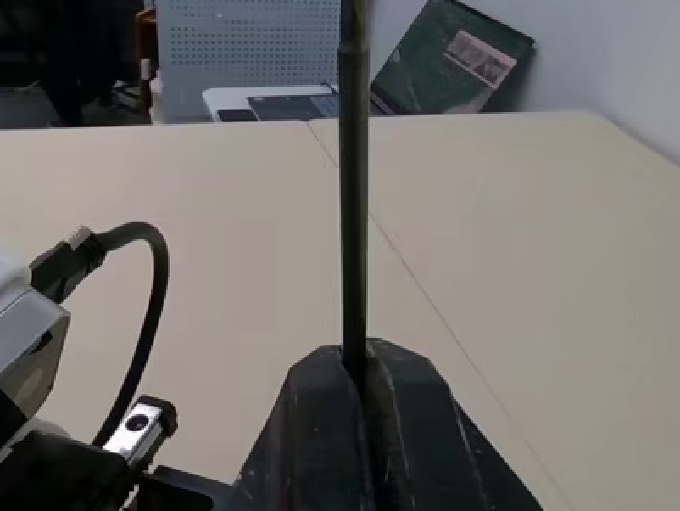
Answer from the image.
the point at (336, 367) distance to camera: 0.08 metres
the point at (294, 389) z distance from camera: 0.08 metres
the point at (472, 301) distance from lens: 0.55 metres
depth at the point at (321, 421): 0.07 metres
